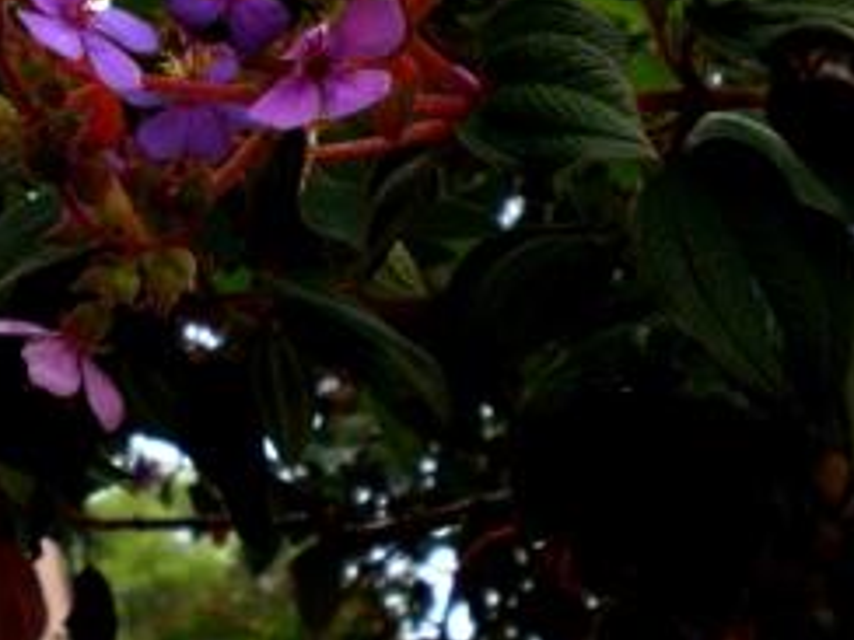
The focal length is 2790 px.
Operator: What's the range from the camera to the green leaf at (x=754, y=264)? Use centimeters. Leave out the unit.
Robot: 106.1
Operator: Assess if the spot at pixel (x=691, y=211) is at a larger distance from the camera than the spot at pixel (x=575, y=396). True or false?
Robot: False.
Operator: Please verify whether the lens is less than 260 cm from the spot at pixel (x=694, y=176). True or false?
Robot: True.
Operator: Let me know the depth of the spot at pixel (x=764, y=159). Use centimeters. Leave out the unit.
Robot: 108.7
Operator: What's the length of the vector from the spot at pixel (x=575, y=396) to the green leaf at (x=754, y=264)? Use centimeters. Leave out the unit.
Robot: 19.8
